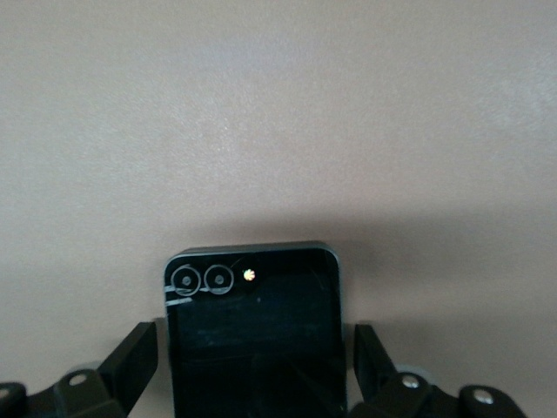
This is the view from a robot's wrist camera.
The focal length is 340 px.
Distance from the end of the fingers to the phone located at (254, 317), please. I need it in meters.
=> The gap is 0.035 m.
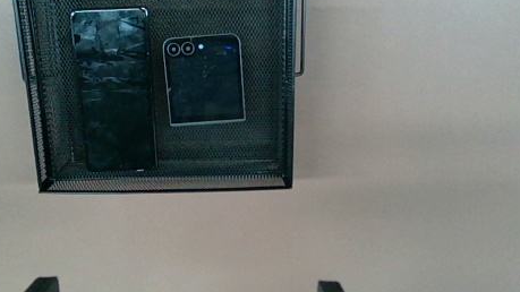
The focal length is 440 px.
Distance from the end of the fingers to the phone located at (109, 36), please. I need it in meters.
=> The gap is 0.296 m.
